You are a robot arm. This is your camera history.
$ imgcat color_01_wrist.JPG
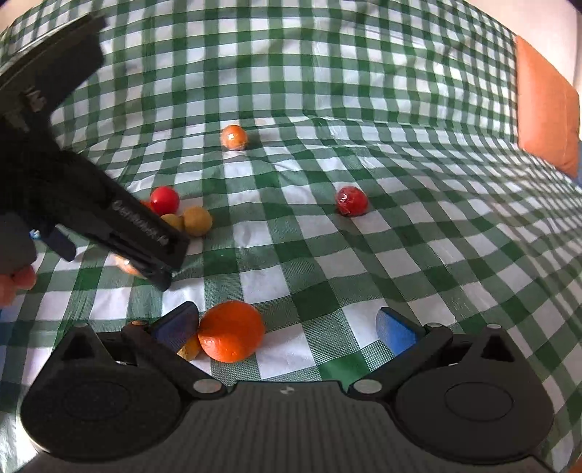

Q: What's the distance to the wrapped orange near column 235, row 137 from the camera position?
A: The camera is 35.6 cm from the wrapped orange near column 235, row 137.
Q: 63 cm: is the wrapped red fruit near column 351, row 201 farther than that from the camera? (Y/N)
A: N
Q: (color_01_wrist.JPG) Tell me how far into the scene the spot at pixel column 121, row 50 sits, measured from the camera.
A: Approximately 33.8 cm.
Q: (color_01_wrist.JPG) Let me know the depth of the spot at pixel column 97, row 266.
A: Estimated at 19.2 cm.
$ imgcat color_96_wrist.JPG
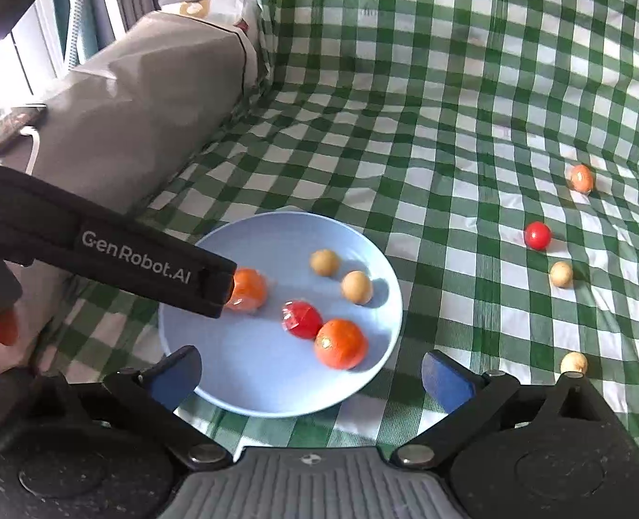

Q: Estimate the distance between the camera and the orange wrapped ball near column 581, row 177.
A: Roughly 39.0 cm.
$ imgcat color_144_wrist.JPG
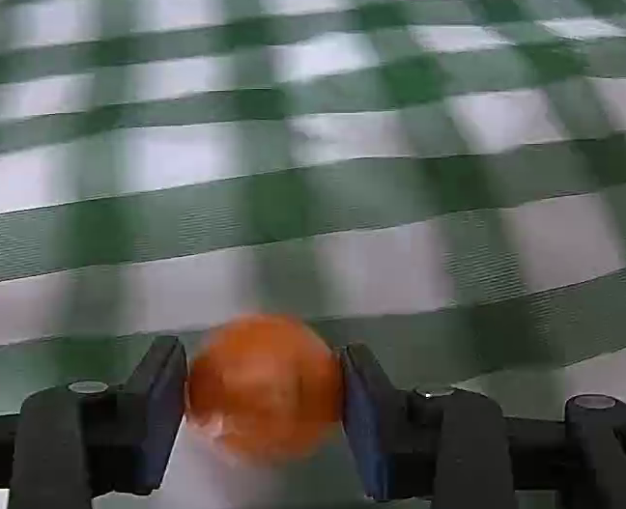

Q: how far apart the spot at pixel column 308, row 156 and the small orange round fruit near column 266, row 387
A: Looks like 11.7 cm.
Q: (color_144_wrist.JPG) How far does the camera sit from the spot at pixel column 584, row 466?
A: The camera is 8.0 cm from the spot at pixel column 584, row 466.
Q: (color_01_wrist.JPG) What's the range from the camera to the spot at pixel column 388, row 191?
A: Roughly 29.5 cm from the viewpoint.
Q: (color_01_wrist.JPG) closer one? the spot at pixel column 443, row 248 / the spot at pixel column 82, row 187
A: Going with the spot at pixel column 82, row 187.
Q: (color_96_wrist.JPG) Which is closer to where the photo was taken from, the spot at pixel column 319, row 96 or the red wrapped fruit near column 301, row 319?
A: The red wrapped fruit near column 301, row 319, it seems.
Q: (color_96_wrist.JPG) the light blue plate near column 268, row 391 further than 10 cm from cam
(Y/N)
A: Y
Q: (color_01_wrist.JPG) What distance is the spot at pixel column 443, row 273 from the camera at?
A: The depth is 20.6 cm.
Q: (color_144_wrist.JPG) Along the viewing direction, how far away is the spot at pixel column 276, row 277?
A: Its depth is about 19.8 cm.
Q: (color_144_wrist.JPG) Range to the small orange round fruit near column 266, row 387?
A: The small orange round fruit near column 266, row 387 sits about 12.4 cm away.
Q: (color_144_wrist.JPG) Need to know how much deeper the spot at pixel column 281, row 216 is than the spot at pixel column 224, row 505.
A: 5.8 cm.
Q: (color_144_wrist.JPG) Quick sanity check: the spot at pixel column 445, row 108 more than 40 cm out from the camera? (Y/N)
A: N
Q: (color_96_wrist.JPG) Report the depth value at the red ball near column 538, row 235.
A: Approximately 33.2 cm.
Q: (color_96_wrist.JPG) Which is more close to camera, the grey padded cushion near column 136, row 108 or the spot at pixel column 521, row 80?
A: Closer: the grey padded cushion near column 136, row 108
